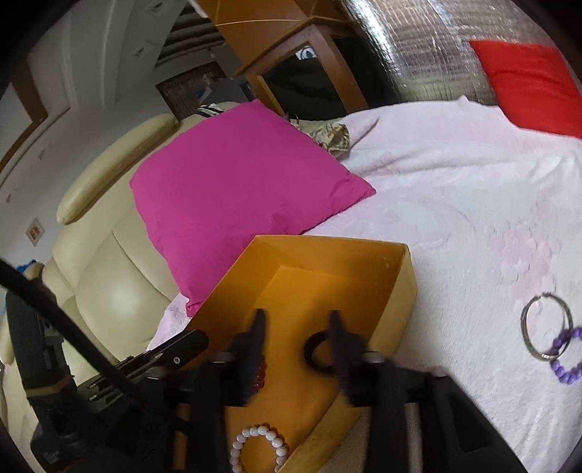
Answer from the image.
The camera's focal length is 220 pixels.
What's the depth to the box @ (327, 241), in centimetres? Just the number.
20.7
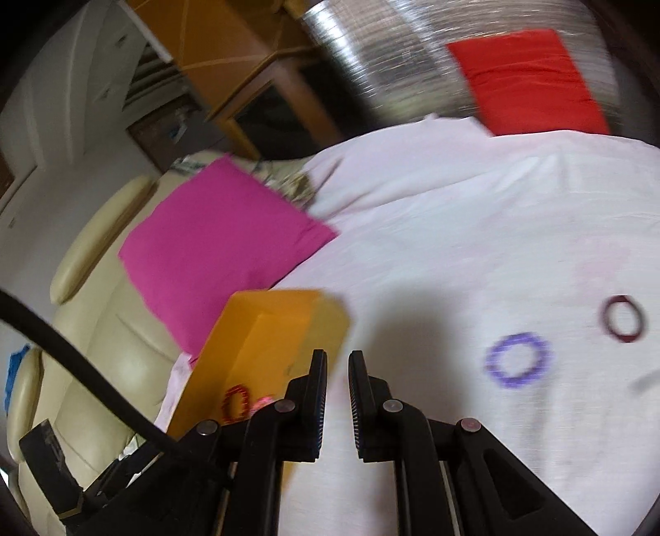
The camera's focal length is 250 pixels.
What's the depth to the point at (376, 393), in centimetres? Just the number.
9.1
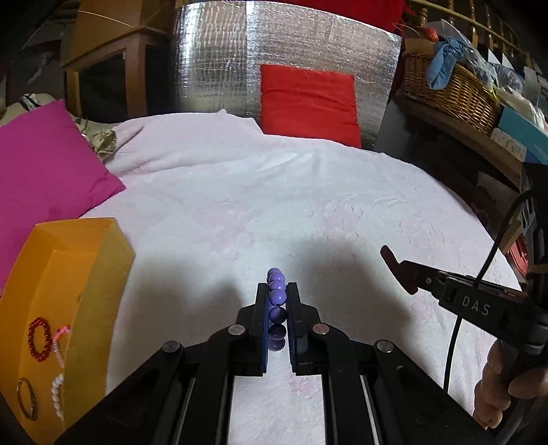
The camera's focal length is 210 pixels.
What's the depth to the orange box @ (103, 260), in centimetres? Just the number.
15.5
